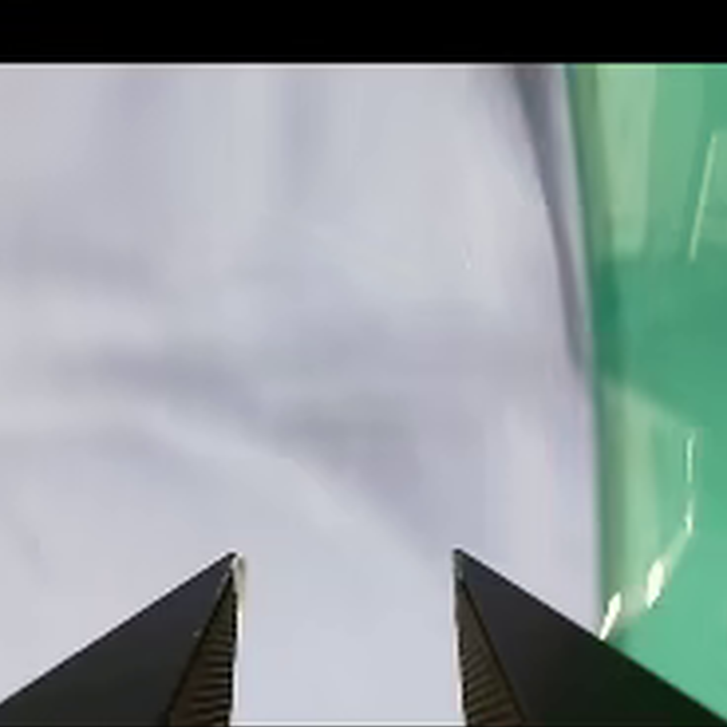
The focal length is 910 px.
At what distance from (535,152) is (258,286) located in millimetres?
76

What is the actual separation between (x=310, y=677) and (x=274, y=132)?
160mm

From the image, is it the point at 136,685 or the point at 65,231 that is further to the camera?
the point at 65,231

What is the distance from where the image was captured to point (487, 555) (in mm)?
243

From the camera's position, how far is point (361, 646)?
10.36 inches

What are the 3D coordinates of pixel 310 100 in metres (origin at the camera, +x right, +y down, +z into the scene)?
(-0.013, -0.062, 0.220)

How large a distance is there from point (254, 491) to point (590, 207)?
118 mm

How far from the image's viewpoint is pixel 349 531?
25.2 centimetres

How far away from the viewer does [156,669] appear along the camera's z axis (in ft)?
0.375

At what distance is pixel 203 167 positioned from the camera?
233mm

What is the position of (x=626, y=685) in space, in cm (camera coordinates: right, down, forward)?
(3.2, 3.9, 11.0)

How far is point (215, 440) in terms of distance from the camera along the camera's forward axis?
10.06 inches

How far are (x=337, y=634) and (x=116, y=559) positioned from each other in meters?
0.076

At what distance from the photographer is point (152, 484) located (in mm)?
267

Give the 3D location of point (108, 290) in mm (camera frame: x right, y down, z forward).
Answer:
(-71, -21, 251)

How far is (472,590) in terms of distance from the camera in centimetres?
14.6

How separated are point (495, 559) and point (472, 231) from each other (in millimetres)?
87

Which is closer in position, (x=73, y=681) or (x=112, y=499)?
(x=73, y=681)

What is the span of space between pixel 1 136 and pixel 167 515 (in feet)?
0.383

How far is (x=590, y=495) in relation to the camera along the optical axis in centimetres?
23.0
